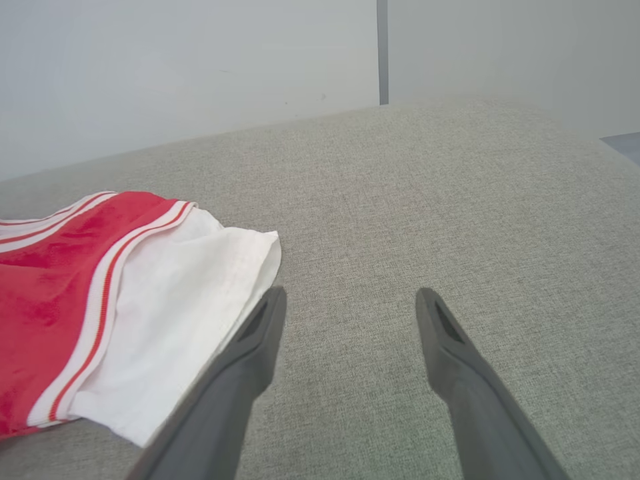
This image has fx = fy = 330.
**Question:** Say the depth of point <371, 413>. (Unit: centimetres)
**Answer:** about 15.0 cm

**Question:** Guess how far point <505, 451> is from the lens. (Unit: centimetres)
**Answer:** about 5.9 cm

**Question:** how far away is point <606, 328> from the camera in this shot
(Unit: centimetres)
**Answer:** about 16.1 cm

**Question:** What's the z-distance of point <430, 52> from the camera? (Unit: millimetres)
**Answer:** about 581 mm

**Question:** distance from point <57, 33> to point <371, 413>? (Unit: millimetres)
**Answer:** about 618 mm

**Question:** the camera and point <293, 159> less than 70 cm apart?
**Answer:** yep

